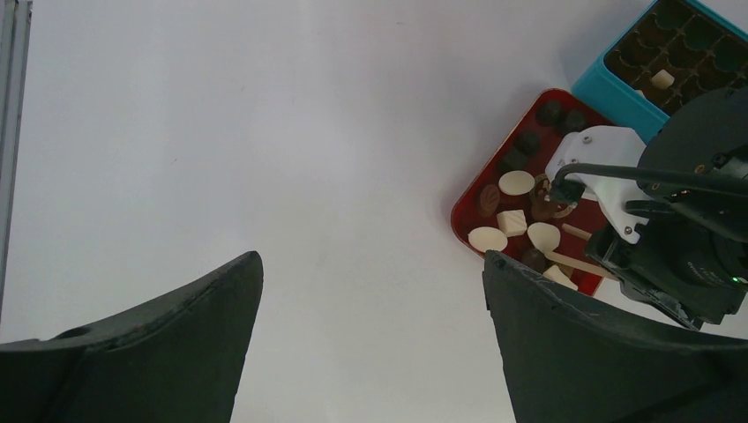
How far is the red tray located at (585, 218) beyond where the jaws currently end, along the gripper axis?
19 cm
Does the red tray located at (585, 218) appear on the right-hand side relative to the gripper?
Yes
